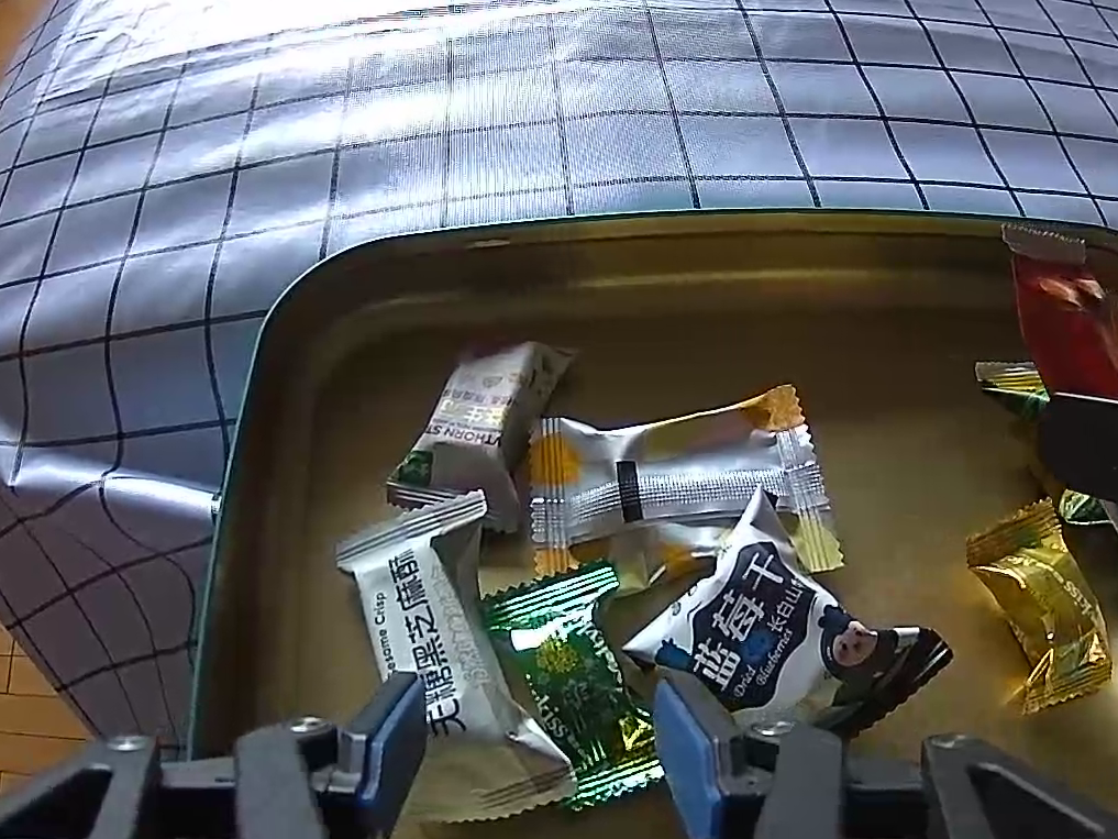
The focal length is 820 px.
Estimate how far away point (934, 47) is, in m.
0.283
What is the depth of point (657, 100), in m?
0.272
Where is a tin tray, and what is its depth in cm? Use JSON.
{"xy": [681, 312], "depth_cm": 23.7}
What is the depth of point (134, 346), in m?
0.253
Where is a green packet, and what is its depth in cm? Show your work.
Pixel: (540, 625)
Edges: (544, 578), (614, 796)
Size in pixels = √((614 - 544)² + (796 - 578)²) = 229 px
Actual size ≈ 5.4 cm
Distance from the camera = focal length × actual size / size in pixels = 820 × 5.4 / 229 = 19.3 cm
